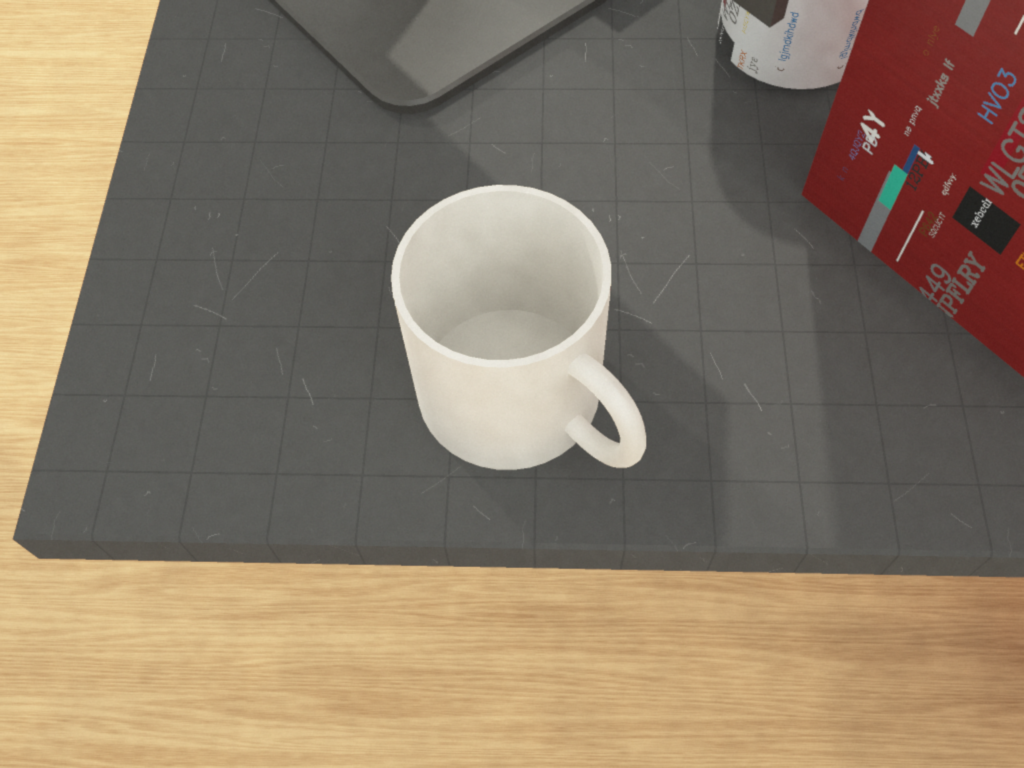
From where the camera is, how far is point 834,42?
1.698ft

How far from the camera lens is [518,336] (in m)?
0.479

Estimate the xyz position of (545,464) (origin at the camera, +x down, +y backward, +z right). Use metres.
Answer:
(0.035, -0.452, 0.015)

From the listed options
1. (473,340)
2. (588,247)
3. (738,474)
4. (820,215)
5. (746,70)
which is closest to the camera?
(588,247)

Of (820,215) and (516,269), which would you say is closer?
(516,269)

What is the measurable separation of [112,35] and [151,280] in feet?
3.729

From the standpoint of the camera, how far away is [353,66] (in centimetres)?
55.6

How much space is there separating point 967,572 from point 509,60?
0.349 meters

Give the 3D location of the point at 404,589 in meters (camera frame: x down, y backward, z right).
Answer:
(0.215, -1.071, -0.112)

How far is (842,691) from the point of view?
3.311 ft

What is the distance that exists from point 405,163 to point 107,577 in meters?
0.737

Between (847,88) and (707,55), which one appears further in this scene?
(707,55)

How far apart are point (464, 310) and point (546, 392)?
0.316 ft

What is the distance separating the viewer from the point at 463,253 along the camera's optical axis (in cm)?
43.9

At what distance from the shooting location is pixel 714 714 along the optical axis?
39.46 inches

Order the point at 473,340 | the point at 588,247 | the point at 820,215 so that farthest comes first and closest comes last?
1. the point at 820,215
2. the point at 473,340
3. the point at 588,247

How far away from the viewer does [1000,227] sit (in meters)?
0.424

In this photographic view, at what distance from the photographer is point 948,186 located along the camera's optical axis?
1.424 feet

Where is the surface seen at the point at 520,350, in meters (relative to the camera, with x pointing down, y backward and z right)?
(-0.016, -0.475, 0.004)

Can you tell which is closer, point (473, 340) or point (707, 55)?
point (473, 340)

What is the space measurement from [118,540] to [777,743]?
2.447 ft

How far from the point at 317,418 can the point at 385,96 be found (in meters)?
0.187

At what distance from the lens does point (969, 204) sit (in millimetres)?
431
